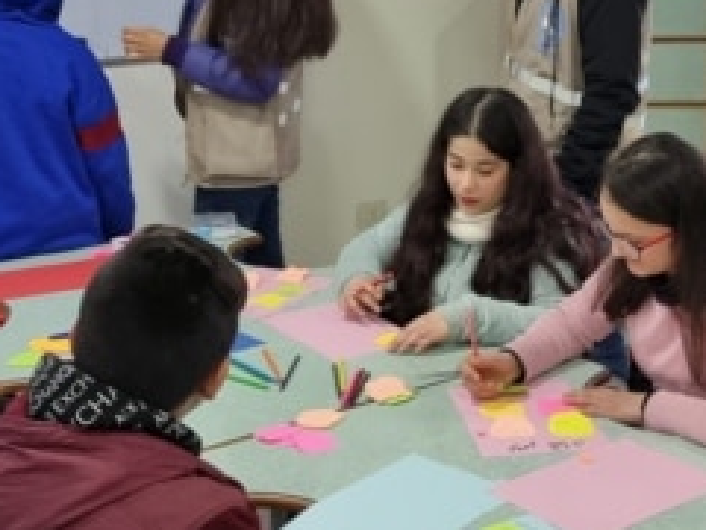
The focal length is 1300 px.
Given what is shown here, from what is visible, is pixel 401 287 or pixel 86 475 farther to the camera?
pixel 401 287

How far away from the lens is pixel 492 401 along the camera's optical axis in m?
2.11

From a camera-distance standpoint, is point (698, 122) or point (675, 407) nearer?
point (675, 407)

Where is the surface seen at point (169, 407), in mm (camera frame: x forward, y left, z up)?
(1496, 205, -160)

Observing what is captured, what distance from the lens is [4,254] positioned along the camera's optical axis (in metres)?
3.01

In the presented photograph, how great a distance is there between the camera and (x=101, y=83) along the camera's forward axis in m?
3.00

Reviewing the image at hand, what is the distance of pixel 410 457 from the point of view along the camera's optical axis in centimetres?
192

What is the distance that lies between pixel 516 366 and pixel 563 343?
0.35 feet

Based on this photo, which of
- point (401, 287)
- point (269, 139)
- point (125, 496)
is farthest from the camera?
point (269, 139)

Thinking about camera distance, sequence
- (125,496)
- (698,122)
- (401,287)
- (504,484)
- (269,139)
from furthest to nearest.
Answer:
(698,122)
(269,139)
(401,287)
(504,484)
(125,496)

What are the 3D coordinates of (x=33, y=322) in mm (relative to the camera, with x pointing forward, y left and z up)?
(2572, 611, -109)

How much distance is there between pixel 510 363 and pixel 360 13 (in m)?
2.40

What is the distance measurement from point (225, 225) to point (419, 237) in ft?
2.82

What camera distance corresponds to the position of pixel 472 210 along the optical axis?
99.4 inches

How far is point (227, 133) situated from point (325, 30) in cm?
37

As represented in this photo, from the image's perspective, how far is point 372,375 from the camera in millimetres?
2253

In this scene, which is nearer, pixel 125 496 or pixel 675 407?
pixel 125 496

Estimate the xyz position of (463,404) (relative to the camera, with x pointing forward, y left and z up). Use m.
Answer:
(2.12, -0.18, -0.23)

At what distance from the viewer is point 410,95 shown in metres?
4.51

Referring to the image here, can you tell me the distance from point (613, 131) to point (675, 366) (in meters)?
0.98

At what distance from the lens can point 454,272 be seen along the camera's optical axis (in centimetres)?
255

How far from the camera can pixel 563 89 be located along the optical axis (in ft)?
10.0

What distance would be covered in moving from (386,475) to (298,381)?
0.43m
